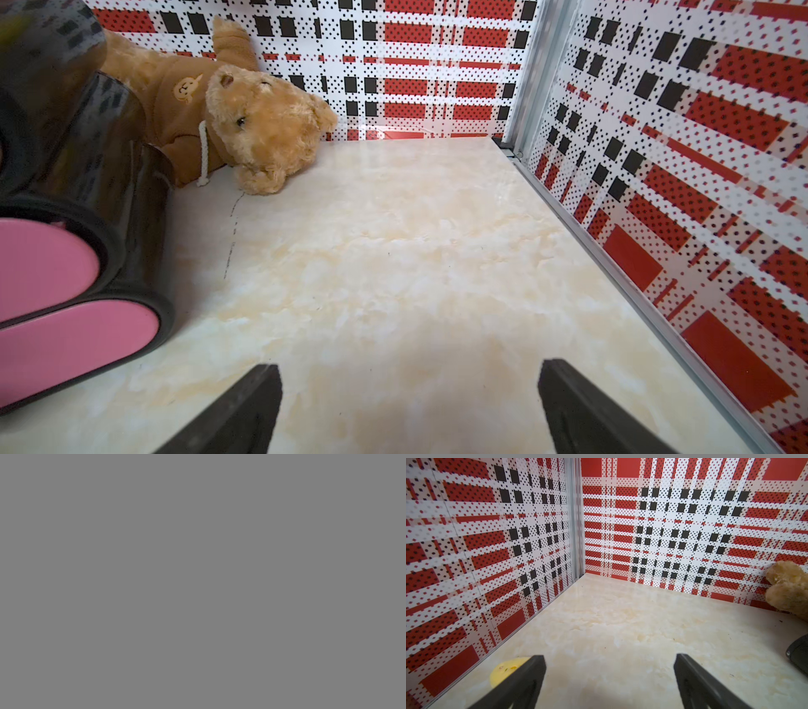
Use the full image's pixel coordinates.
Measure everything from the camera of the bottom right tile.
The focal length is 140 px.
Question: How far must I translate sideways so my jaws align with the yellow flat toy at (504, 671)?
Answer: left 6 in

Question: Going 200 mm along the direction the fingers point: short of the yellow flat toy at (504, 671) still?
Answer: no

